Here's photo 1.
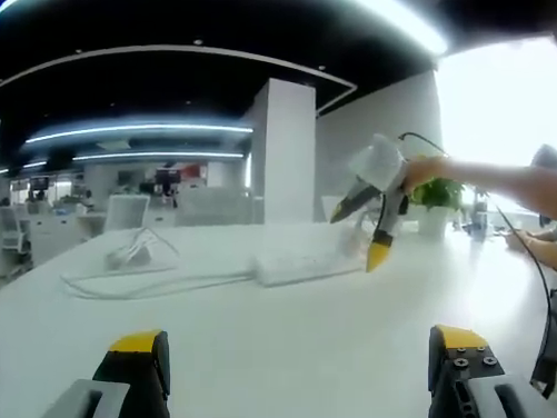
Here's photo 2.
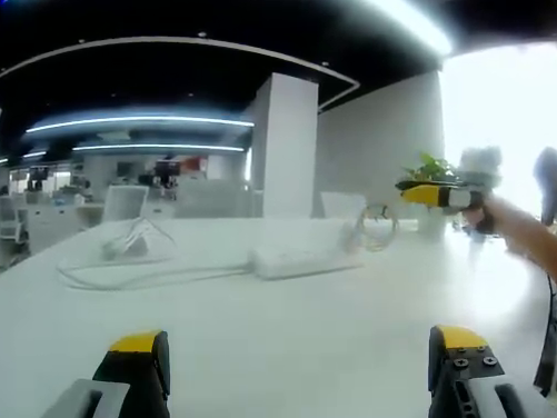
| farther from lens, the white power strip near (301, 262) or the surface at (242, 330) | The white power strip near (301, 262). |
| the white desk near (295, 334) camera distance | 0.19 meters. |
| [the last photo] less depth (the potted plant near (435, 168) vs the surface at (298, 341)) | The surface at (298, 341). |
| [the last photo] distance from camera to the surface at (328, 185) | 3.78 meters. |
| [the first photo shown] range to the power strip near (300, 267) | 0.35 meters. |
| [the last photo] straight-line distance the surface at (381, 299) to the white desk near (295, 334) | 0.13 meters. |
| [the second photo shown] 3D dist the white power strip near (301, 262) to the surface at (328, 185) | 3.54 meters. |
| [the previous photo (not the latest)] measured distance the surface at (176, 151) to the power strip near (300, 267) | 4.71 meters. |
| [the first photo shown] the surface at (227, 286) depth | 0.33 meters. |
